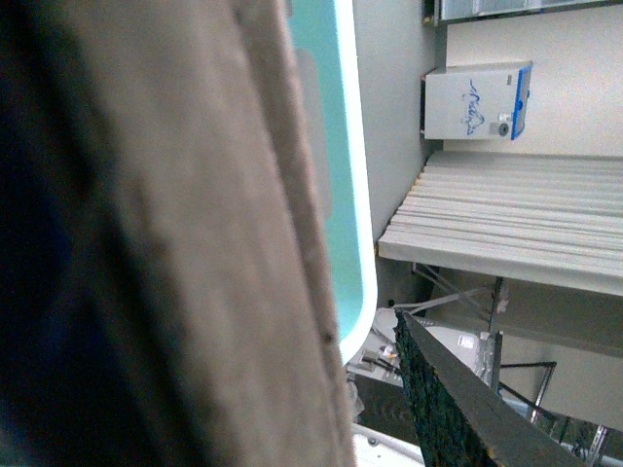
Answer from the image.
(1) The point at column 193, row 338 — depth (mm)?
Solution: 80 mm.
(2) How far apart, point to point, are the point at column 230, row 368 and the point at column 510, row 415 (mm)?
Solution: 55 mm.
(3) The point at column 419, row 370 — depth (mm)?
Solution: 86 mm.
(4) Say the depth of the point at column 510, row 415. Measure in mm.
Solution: 67 mm.
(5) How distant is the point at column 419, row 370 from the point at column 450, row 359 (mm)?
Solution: 8 mm.
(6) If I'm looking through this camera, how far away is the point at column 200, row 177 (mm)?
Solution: 79 mm.
